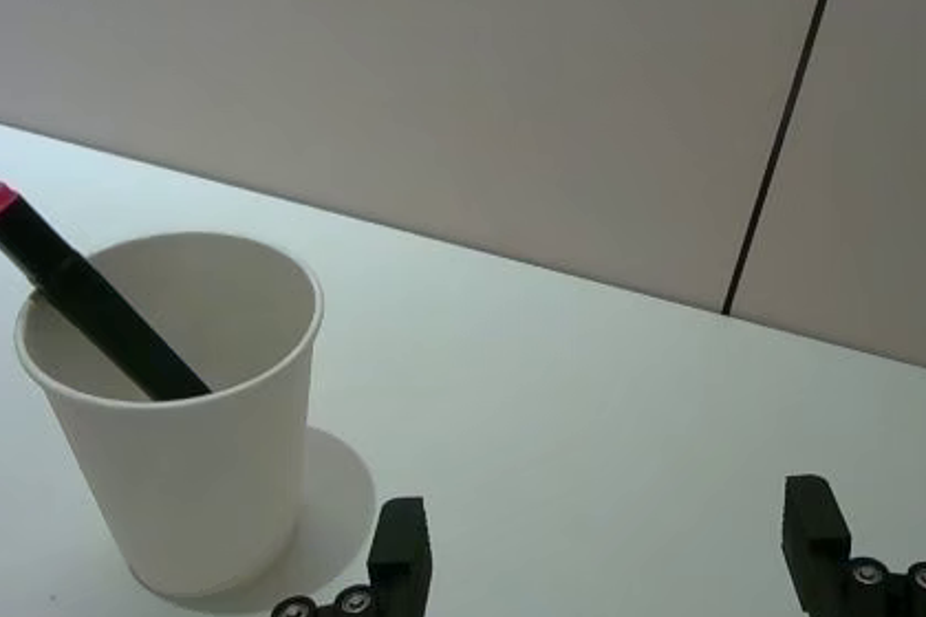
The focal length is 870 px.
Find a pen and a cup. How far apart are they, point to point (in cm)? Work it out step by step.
Pen: pixel (87, 291), depth ~ 27.3 cm
Cup: pixel (184, 459), depth ~ 26.0 cm
Gap in the image plane ~ 6.2 cm
Depth gap = 27.3 - 26.0 = 1.3 cm
Distance = sqrt(gap in the image plane**2 + depth gap**2) = sqrt(6.2**2 + 1.3**2) = 6.3 cm
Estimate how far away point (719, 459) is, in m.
0.418
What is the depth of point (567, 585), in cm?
35.2
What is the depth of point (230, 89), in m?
0.500
